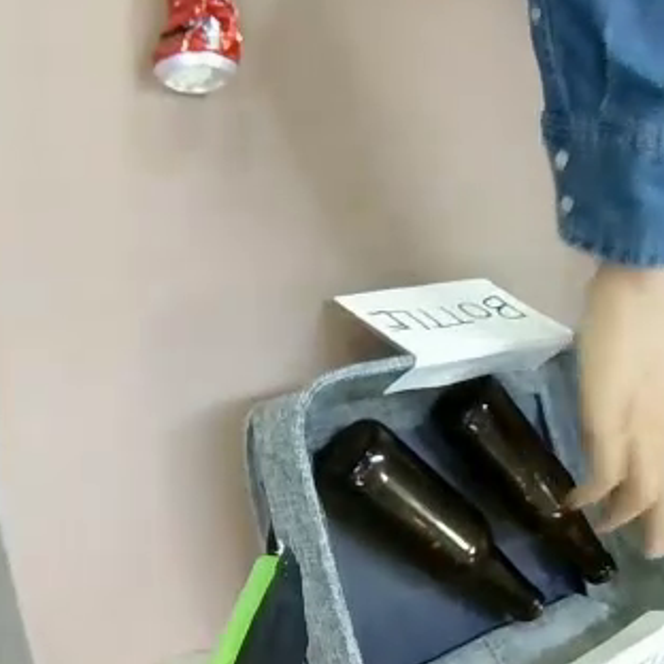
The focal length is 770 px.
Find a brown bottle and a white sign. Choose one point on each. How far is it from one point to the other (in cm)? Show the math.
Brown bottle: pixel (369, 473), depth: about 43.4 cm
White sign: pixel (465, 328), depth: about 47.0 cm
Gap across the image: about 10.1 cm
Depth gap = 47.0 - 43.4 = 3.6 cm
Total distance = sqrt(gap across the image^2 + depth gap^2) = sqrt(10.1^2 + 3.6^2) = 10.7 cm
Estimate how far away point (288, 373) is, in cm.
47.1
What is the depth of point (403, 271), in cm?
52.9
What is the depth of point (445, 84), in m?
0.57
